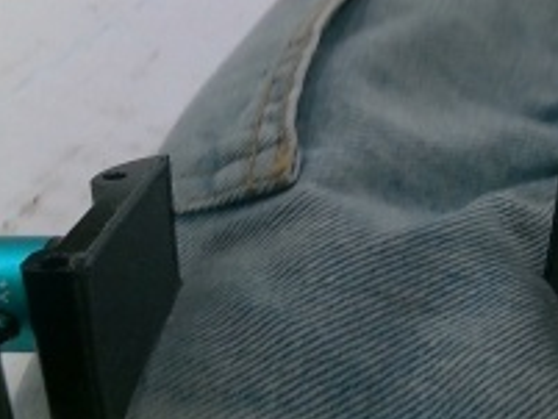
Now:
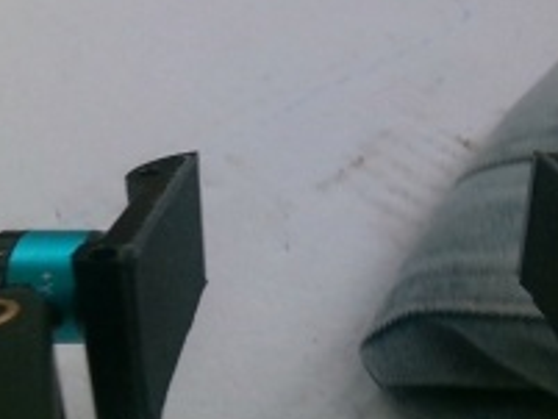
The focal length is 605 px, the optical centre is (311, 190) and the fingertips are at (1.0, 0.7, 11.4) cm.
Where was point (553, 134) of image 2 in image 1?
[197, 173]
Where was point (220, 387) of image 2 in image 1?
out of view
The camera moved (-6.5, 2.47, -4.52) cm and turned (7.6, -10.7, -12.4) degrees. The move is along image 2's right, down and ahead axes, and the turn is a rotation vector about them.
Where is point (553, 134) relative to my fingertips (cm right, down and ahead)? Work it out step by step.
In image 1: (197, 173)
Lens distortion: small
With the camera's turn undone = (197, 173) rotated by (-7.6, 10.7, 12.4) degrees = (308, 241)
Parallax in x = 308 − 553 = -245 px
Pixels from centre = 308 − 311 = -3 px
Depth = (focal length × move right − pixels from centre × move ahead) / parallax = (605 × (-6.5) − (-3) × (-4.52)) / (-245) = (-3932.5 − 13.56) / (-245) = -3946.06 / (-245) = 16.1 cm
Right of the camera = (x − centre x) × depth / focal length = (553 − 311) × 16.1 / 605 = 6.4 cm
Down from the camera = (y − centre y) × depth / focal length = (134 − 190) × 16.1 / 605 = -1.5 cm
Offset = (right, down, depth) − fingertips = (6.4, -1.5, 16.1) − (1.0, 0.7, 11.4) = (5.4, -2.2, 4.7) cm
Between the fingers? no
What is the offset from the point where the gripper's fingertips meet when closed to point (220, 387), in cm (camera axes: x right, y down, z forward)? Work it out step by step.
In image 1: out of view, so can't triangulate
Depth by eye ≈ 15.2 cm
Right of the camera = (x − centre x) × depth / focal length = (220 − 311) × 15.2 / 605 = -2.3 cm
Down from the camera = (y − centre y) × depth / focal length = (387 − 190) × 15.2 / 605 = 4.9 cm
Offset = (right, down, depth) − fingertips = (-2.3, 4.9, 15.2) − (1.0, 0.7, 11.4) = (-3.3, 4.2, 3.8) cm
Between the fingers? no
